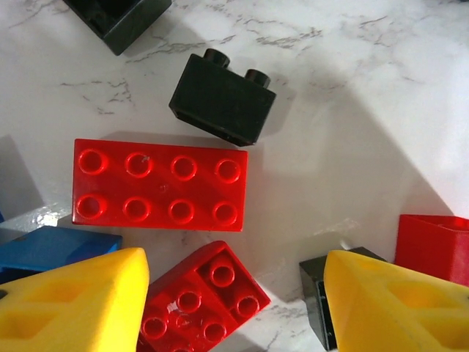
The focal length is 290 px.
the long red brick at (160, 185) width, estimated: 3.1 cm
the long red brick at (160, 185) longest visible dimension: 6.2 cm
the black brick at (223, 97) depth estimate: 9.4 cm
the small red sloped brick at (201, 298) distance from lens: 11.1 cm
